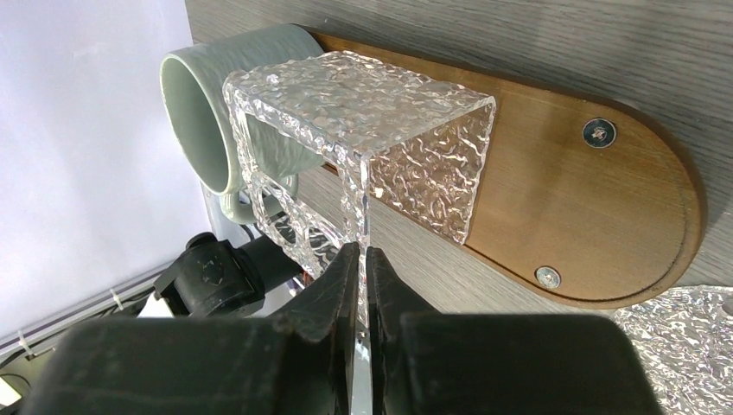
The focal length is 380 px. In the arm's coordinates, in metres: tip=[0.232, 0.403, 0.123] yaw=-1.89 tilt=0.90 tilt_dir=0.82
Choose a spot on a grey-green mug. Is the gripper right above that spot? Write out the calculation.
Grey-green mug: pixel (194, 112)
Spot straight below the gripper: (479, 187)
Error right in the image ≈ -0.187 m
Error up in the image ≈ 0.012 m
Image right, in the arm's axes = (cos(yaw), sin(yaw)) = (cos(-1.89), sin(-1.89)) = (-0.314, -0.949)
Image up, in the arm's axes = (-sin(yaw), cos(yaw)) = (0.949, -0.314)
Move = error right × image right + error up × image up = -0.187 × (-0.314, -0.949) + 0.012 × (0.949, -0.314) = (0.070, 0.174) m
Goal = tip + move = (0.232, 0.403) + (0.070, 0.174) = (0.302, 0.577) m
Distance to move = √(0.070² + 0.174²) = 0.188 m
Lined up (within 0.02 m)? 0.188 ≥ 0.02, so no
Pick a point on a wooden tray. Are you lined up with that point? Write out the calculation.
Wooden tray: pixel (553, 200)
Spot straight below the gripper: (479, 187)
Error right in the image ≈ 0.037 m
Error up in the image ≈ 0.008 m (measured parallel to the ground, though from here the point appears below the landing spot)
Image right, in the arm's axes = (cos(yaw), sin(yaw)) = (cos(-1.89), sin(-1.89)) = (-0.314, -0.949)
Image up, in the arm's axes = (-sin(yaw), cos(yaw)) = (0.949, -0.314)
Move = error right × image right + error up × image up = 0.037 × (-0.314, -0.949) + 0.008 × (0.949, -0.314) = (-0.004, -0.038) m
Goal = tip + move = (0.232, 0.403) + (-0.004, -0.038) = (0.228, 0.365) m
Distance to move = √((-0.004)² + (-0.038)²) = 0.038 m
Lined up (within 0.02 m)? 0.038 ≥ 0.02, so no
